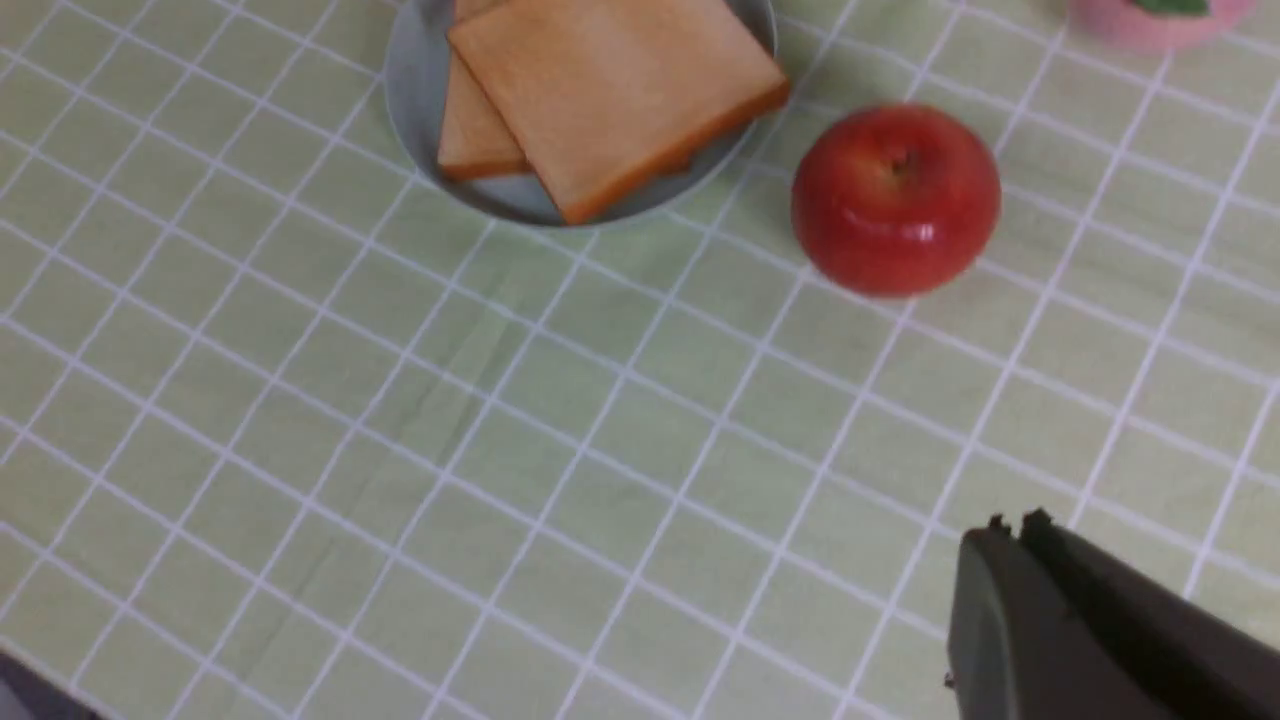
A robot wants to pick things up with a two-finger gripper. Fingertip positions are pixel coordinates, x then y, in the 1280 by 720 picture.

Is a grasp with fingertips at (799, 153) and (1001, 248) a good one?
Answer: Yes

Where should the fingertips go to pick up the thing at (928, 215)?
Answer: [[782, 188], [1007, 233]]

